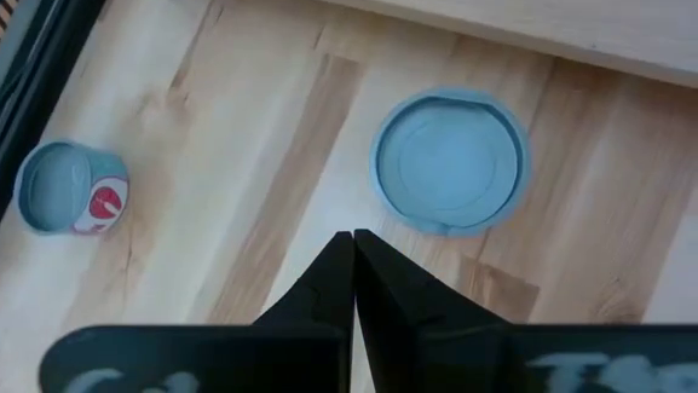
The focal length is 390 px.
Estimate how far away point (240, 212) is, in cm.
25.0
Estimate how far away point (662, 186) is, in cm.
18.9
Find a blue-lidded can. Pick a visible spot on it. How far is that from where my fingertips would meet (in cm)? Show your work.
Where the fingertips would meet: pixel (350, 248), depth ≈ 11.0 cm
Blue-lidded can: pixel (73, 175), depth ≈ 25.6 cm
Ahead = object depth - fingertip depth = 25.6 - 11.0 = 14.6 cm
Right of the fingertips ≈ -16.9 cm
Down from the fingertips ≈ -2.1 cm
Total distance = √(ahead² + right² + down²) = √(14.6² + (-16.9)² + (-2.1)²) = 22.4 cm
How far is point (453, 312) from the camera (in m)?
0.06
